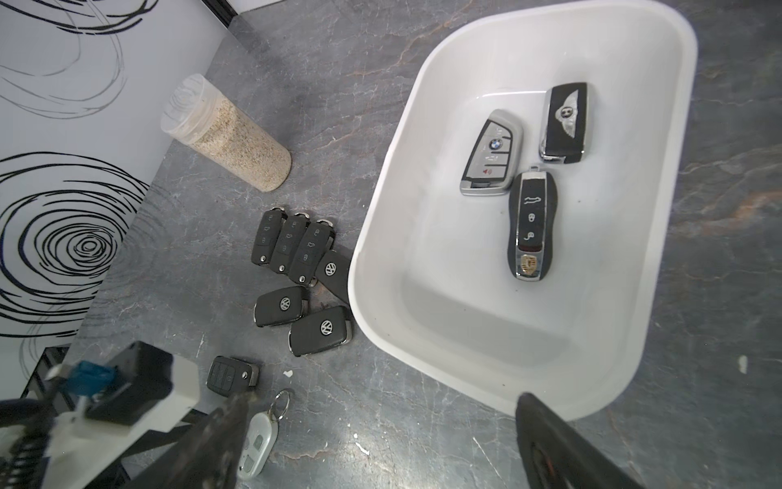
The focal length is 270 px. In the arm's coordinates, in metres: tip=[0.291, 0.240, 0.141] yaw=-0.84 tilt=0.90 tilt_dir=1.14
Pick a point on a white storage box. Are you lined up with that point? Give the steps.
White storage box: pixel (466, 339)
Where the gripper would land, going straight down: (439, 379)
Offset right in the image: about 0.005 m
Offset up in the image: about 0.022 m
Image right, in the arm's axes = (cos(yaw), sin(yaw)) = (cos(-0.84), sin(-0.84)) = (0.667, -0.745)
Image up, in the arm's axes = (-sin(yaw), cos(yaw)) = (0.745, 0.667)
Move = offset right * image right + offset up * image up = 0.005 * (0.667, -0.745) + 0.022 * (0.745, 0.667) = (0.020, 0.011) m
Goal = tip + move = (0.291, 0.240) + (0.020, 0.011) = (0.311, 0.251) m
Distance to move = sqrt(0.020^2 + 0.011^2) = 0.023 m
Lined up (within 0.02 m)? 0.023 >= 0.02, so no
